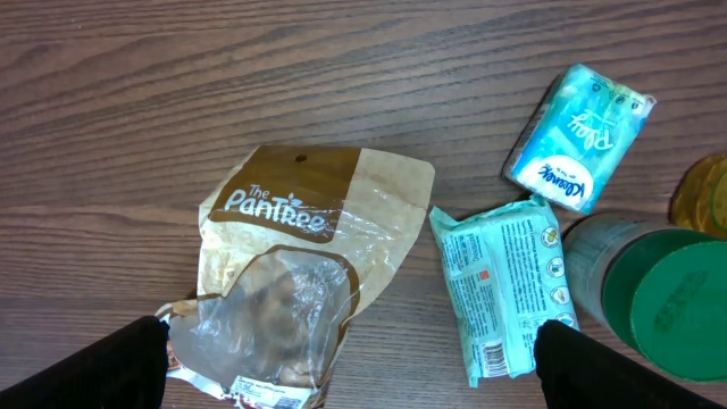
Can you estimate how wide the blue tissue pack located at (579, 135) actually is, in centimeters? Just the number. 5
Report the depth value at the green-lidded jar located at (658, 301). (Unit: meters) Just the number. 0.16
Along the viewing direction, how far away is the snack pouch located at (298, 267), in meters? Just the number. 0.22
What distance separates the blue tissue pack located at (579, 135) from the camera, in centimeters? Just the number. 21
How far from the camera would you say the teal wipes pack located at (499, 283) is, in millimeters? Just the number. 227
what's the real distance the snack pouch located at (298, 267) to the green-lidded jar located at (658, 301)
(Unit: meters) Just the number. 0.18
